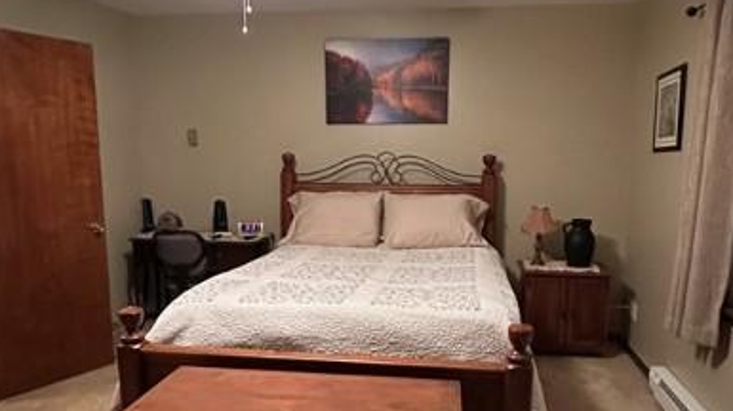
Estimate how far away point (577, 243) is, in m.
3.885
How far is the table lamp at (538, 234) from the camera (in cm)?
382.6
